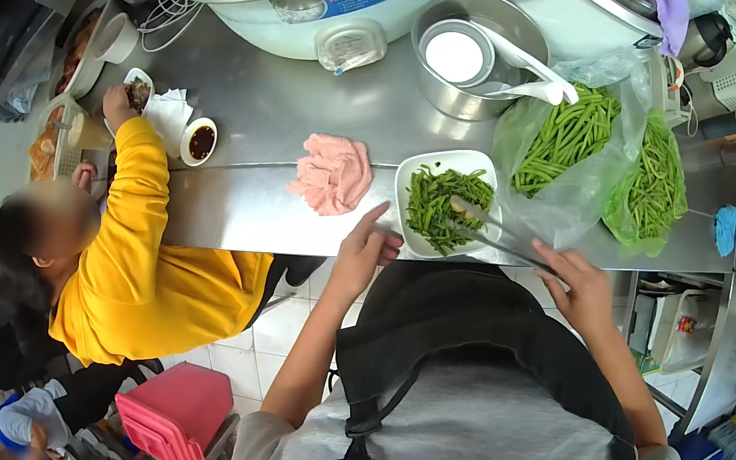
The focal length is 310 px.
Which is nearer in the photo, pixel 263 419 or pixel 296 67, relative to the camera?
pixel 263 419

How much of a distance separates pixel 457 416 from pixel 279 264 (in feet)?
2.618

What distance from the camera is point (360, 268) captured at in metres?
0.386

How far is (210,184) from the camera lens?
52.0 cm

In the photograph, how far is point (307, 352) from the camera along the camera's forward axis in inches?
13.62

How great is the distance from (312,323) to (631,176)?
1.700 ft

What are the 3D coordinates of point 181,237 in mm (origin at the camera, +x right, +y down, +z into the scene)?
(-373, 10, 534)

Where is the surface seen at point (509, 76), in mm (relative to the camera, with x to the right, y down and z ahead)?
(232, -268, 444)

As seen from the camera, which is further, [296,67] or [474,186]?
[296,67]

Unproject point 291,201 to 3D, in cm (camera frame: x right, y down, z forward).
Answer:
(-12.6, -4.7, 49.8)

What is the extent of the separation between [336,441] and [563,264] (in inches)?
12.10

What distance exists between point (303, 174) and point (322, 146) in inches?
2.13

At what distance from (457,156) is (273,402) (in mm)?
434

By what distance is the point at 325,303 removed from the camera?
374 mm

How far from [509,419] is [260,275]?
2.386ft

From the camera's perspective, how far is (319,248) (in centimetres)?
50.4

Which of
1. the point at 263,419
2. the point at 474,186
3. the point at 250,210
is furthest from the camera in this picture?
the point at 250,210

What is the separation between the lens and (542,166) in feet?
1.278

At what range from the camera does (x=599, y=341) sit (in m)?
0.283

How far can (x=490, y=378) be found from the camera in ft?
0.617

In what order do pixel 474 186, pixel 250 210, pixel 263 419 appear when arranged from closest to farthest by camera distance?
pixel 263 419 → pixel 474 186 → pixel 250 210

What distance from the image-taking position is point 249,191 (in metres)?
0.507

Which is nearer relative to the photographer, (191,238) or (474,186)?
(474,186)
